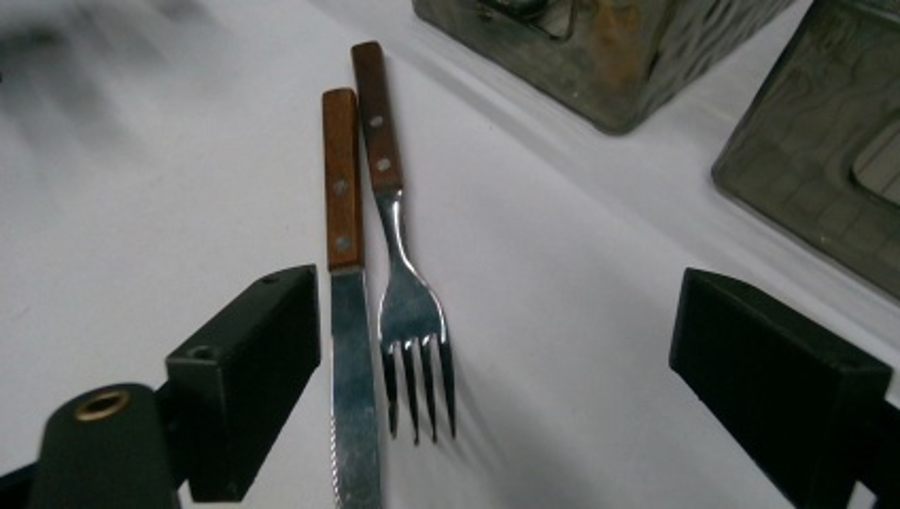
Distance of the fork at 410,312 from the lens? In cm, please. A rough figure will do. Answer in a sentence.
The estimated depth of the fork at 410,312 from the camera is 17 cm.
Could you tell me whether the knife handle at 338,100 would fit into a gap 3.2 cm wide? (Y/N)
Y
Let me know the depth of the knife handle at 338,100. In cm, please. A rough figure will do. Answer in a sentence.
Measured from the camera, the knife handle at 338,100 is 21 cm away.
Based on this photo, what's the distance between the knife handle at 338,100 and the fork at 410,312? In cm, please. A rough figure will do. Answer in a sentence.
The Euclidean distance from the knife handle at 338,100 to the fork at 410,312 measures 11 cm.
